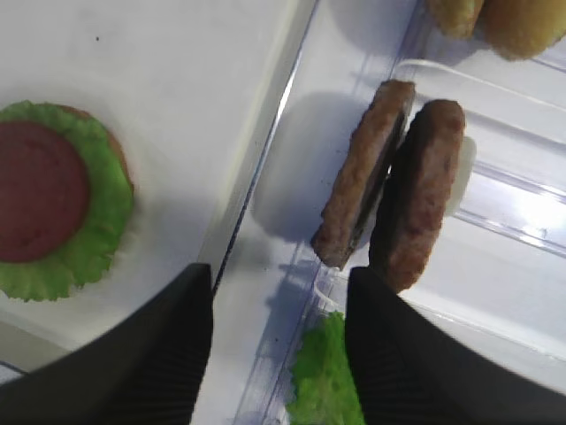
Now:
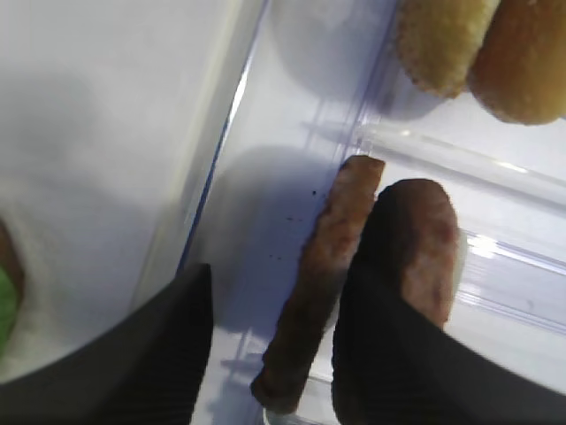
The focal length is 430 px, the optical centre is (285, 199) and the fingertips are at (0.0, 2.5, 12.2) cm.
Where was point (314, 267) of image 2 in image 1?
[361, 142]
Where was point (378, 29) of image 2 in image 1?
out of view
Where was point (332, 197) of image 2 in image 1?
[374, 100]
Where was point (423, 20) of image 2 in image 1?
out of view
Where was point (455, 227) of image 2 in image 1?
[463, 123]
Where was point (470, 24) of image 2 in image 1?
out of view
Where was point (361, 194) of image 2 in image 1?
[395, 98]
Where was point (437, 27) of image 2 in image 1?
out of view
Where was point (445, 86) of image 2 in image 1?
[459, 25]
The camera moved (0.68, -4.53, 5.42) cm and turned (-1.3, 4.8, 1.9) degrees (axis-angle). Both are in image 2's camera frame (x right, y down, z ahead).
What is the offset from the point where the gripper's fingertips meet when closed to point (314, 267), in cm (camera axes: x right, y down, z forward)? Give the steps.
In image 1: (361, 142)
Lens distortion: small
Corrected for the turn = (361, 142) rotated by (1.3, -4.8, -1.9) degrees = (322, 131)
Shift in y = 131 − 267 = -136 px
Pixels from centre = 131 − 199 = -68 px
Depth = (focal length × move down − pixels from centre × move ahead) / shift = (430 × (-4.53) − (-68) × 5.42) / (-136) = (-1947.9 − (-368.56)) / (-136) = -1579.34 / (-136) = 11.6 cm
Right of the camera = (x − centre x) × depth / focal length = (314 − 285) × 11.6 / 430 = 0.8 cm
Down from the camera = (y − centre y) × depth / focal length = (267 − 199) × 11.6 / 430 = 1.8 cm
Offset = (right, down, depth) − fingertips = (0.8, 1.8, 11.6) − (0.0, 2.5, 12.2) = (0.8, -0.7, -0.6) cm
Between the fingers? yes
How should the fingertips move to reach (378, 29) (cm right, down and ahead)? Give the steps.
In image 1: out of view, so can't triangulate
Depth by eye ≈ 19.9 cm
Right of the camera = (x − centre x) × depth / focal length = (378 − 285) × 19.9 / 430 = 4.3 cm
Down from the camera = (y − centre y) × depth / focal length = (29 − 199) × 19.9 / 430 = -7.9 cm
Offset = (right, down, depth) − fingertips = (4.3, -7.9, 19.9) − (0.0, 2.5, 12.2) = (4.3, -10.4, 7.7) cm
Between the fingers? no
